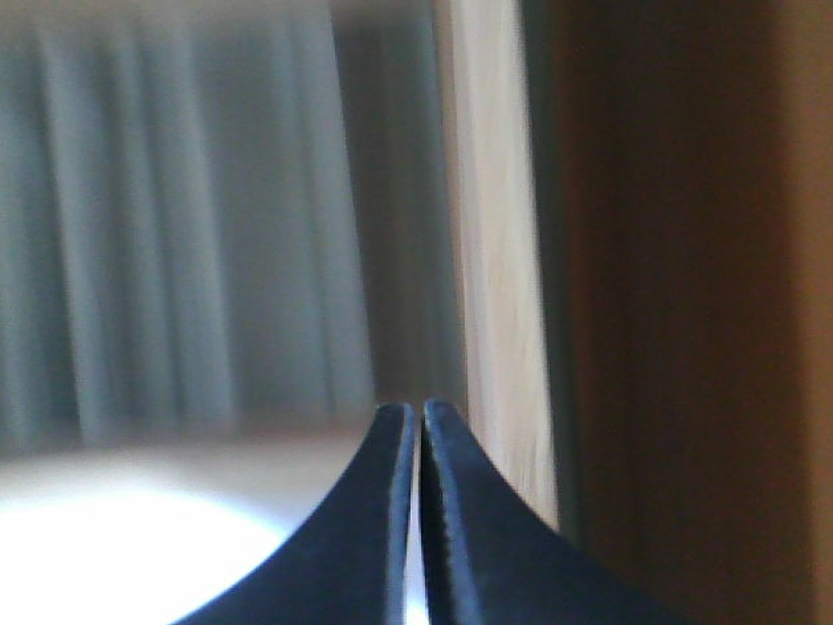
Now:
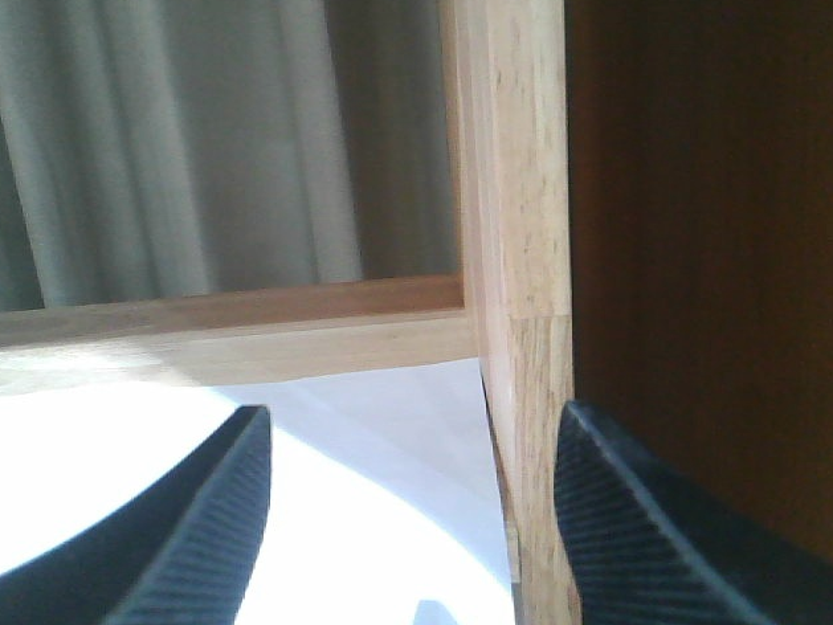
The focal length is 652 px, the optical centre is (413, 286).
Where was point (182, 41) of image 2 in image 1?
[227, 208]
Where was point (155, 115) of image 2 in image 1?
[196, 269]
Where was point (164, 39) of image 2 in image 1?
[212, 205]
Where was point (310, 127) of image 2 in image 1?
[333, 284]
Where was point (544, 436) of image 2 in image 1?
hidden
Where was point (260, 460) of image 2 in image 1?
on the gripper
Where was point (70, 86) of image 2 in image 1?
[124, 242]
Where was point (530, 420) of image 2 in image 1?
hidden
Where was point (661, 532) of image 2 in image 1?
on the gripper
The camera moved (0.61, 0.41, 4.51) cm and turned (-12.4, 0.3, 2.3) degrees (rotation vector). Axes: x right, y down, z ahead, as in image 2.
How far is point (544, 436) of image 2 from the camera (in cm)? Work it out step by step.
In image 1: hidden, so can't triangulate
Estimated depth ≈ 17.2 cm
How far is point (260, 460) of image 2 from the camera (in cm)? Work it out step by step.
In image 1: it moves with the camera, so can't triangulate
Estimated depth ≈ 10.7 cm
